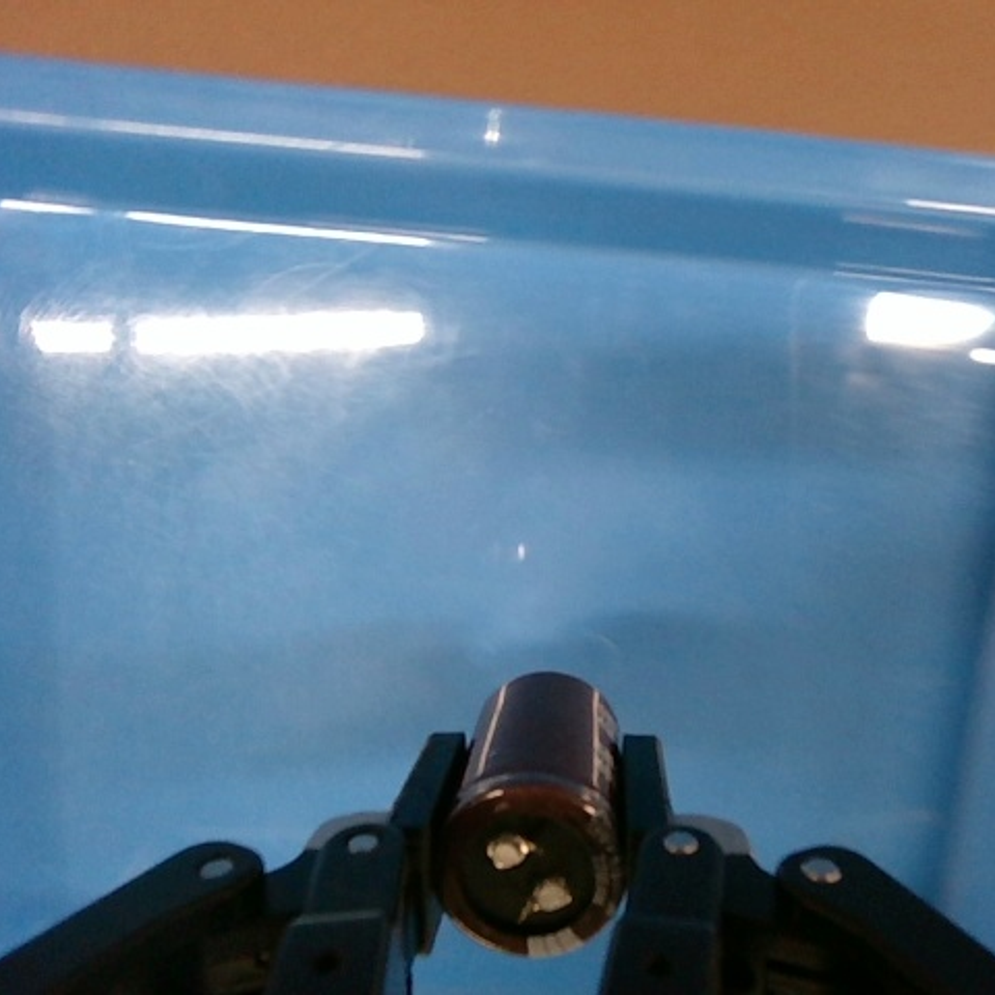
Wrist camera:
Question: How long would the capacitor at x=539, y=797 be if I held it up to a ruler?
Answer: 5.0 cm

Question: width of the capacitor at x=539, y=797?
Answer: 2.8 cm

Question: Give me the depth of the capacitor at x=539, y=797.
Answer: 12.3 cm

